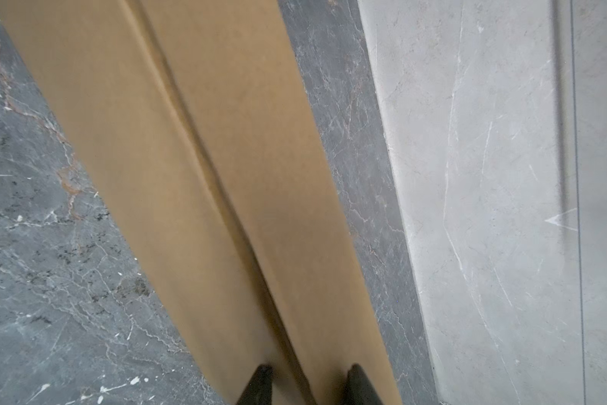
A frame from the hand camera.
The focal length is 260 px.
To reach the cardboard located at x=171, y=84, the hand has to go left.
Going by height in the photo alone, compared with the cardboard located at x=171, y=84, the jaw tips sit lower.
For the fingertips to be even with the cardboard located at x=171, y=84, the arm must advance 0.3 inches.
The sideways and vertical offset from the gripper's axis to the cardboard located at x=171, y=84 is 1.4 inches left and 3.5 inches up.
